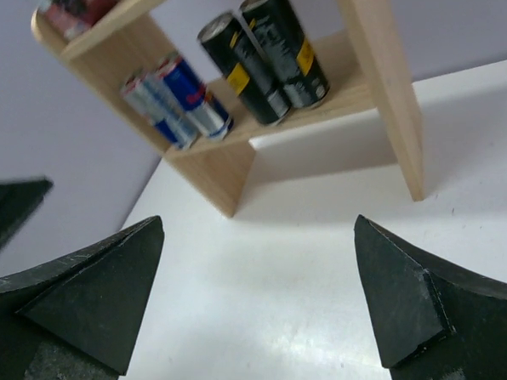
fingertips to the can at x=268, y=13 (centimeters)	28.6
